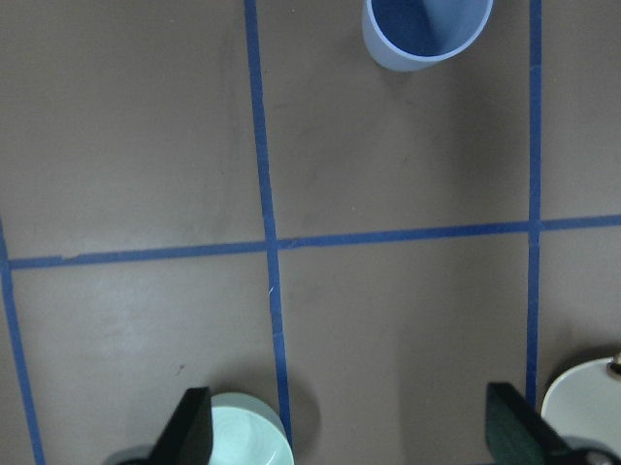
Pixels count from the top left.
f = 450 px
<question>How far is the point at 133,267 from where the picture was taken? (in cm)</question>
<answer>40.7cm.</answer>
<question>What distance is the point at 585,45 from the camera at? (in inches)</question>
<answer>14.8in.</answer>
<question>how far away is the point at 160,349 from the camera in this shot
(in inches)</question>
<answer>16.5in.</answer>
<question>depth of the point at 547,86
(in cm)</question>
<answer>38.1cm.</answer>
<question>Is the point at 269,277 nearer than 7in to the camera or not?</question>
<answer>No.</answer>
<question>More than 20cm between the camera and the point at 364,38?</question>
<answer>Yes.</answer>
